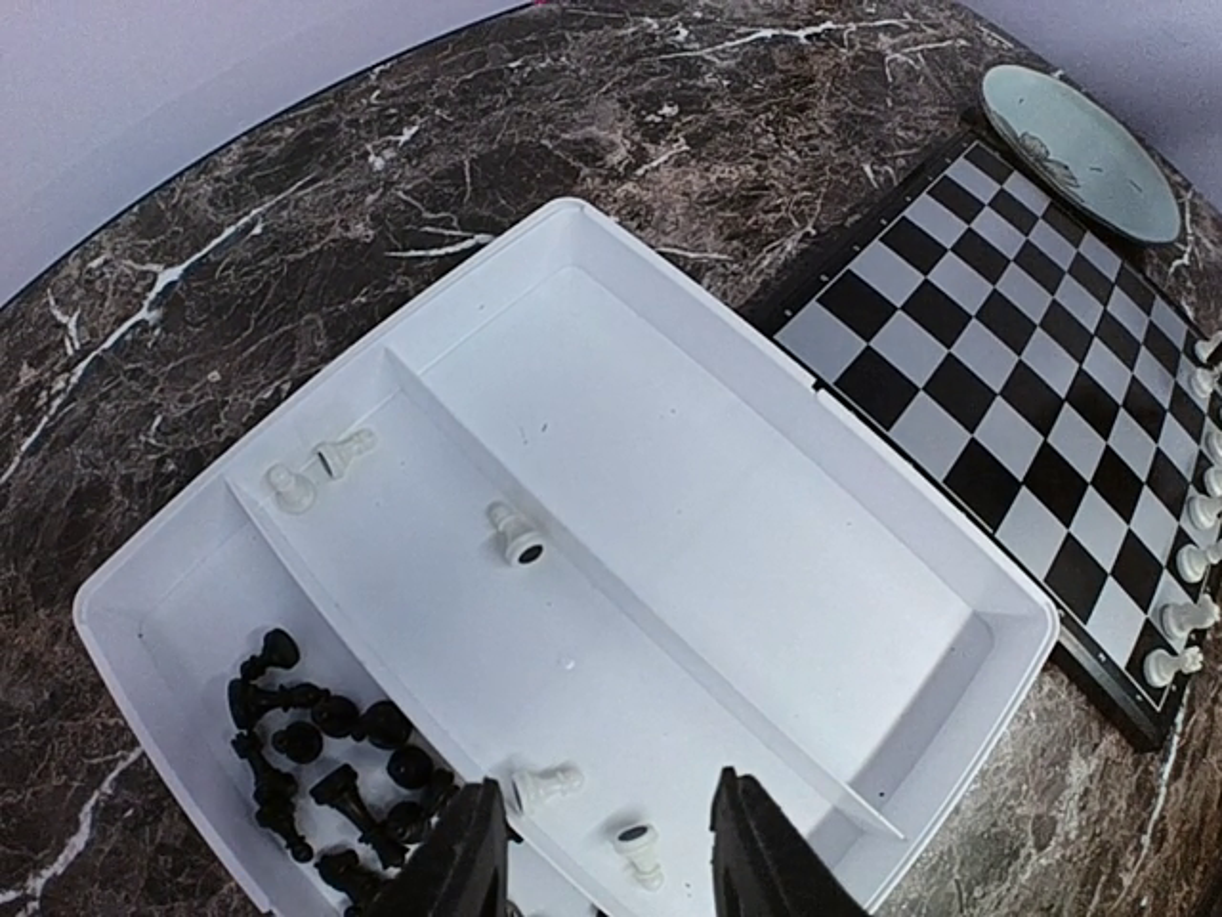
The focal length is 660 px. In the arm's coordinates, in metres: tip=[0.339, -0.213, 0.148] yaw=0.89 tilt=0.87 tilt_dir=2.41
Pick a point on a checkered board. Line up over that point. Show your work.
Checkered board: at (978, 323)
Spot straight below the gripper: (585, 779)
Error right in the picture ≈ 0.196 m
Error up in the picture ≈ 0.192 m
Picture right, in the arm's axes = (cos(yaw), sin(yaw)) = (cos(0.89), sin(0.89)) = (0.629, 0.777)
Picture up, in the arm's axes = (-sin(yaw), cos(yaw)) = (-0.777, 0.629)
Move = error right × picture right + error up × picture up = 0.196 × (0.629, 0.777) + 0.192 × (-0.777, 0.629) = (-0.026, 0.273) m
Target = tip + move = (0.339, -0.213) + (-0.026, 0.273) = (0.313, 0.060) m
Length of the move = √((-0.026)² + 0.273²) = 0.274 m
Lined up to begin with (within 0.02 m)? 0.274 ≥ 0.02, so no
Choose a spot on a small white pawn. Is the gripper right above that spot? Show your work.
Small white pawn: at (294, 488)
Spot straight below the gripper: (585, 779)
Error right in the picture ≈ -0.114 m
Error up in the picture ≈ 0.104 m
Picture right, in the arm's axes = (cos(yaw), sin(yaw)) = (cos(0.89), sin(0.89)) = (0.629, 0.777)
Picture up, in the arm's axes = (-sin(yaw), cos(yaw)) = (-0.777, 0.629)
Move = error right × picture right + error up × picture up = -0.114 × (0.629, 0.777) + 0.104 × (-0.777, 0.629) = (-0.153, -0.023) m
Target = tip + move = (0.339, -0.213) + (-0.153, -0.023) = (0.186, -0.236) m
Length of the move = √((-0.153)² + (-0.023)²) = 0.155 m
Lined up (within 0.02 m)? 0.155 ≥ 0.02, so no
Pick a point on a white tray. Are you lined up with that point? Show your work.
White tray: at (757, 597)
Spot straight below the gripper: (585, 779)
Error right in the picture ≈ 0.065 m
Error up in the picture ≈ 0.066 m
Picture right, in the arm's axes = (cos(yaw), sin(yaw)) = (cos(0.89), sin(0.89)) = (0.629, 0.777)
Picture up, in the arm's axes = (-sin(yaw), cos(yaw)) = (-0.777, 0.629)
Move = error right × picture right + error up × picture up = 0.065 × (0.629, 0.777) + 0.066 × (-0.777, 0.629) = (-0.010, 0.092) m
Target = tip + move = (0.339, -0.213) + (-0.010, 0.092) = (0.329, -0.121) m
Length of the move = √((-0.010)² + 0.092²) = 0.093 m
Lined up (within 0.02 m)? 0.093 ≥ 0.02, so no
